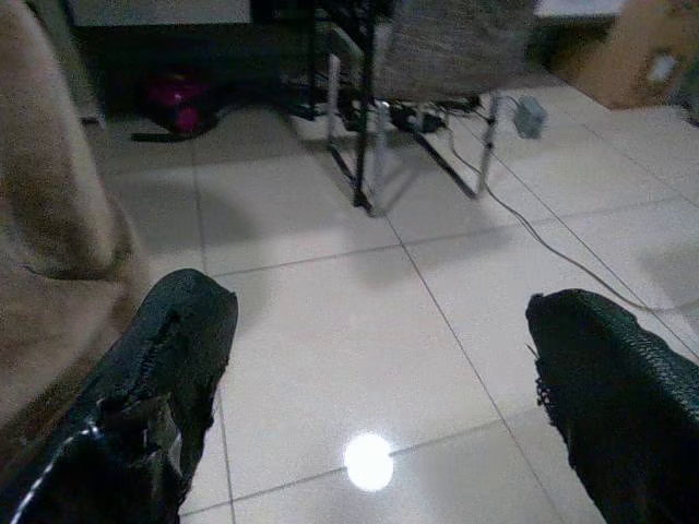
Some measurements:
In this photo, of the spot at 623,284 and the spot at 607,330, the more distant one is the spot at 623,284.
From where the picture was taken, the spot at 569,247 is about 1.355 m away.
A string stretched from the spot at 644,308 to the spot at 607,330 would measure 1.361 m.
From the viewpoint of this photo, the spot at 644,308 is 1.203 m away.
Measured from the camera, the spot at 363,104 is 1.167 m away.
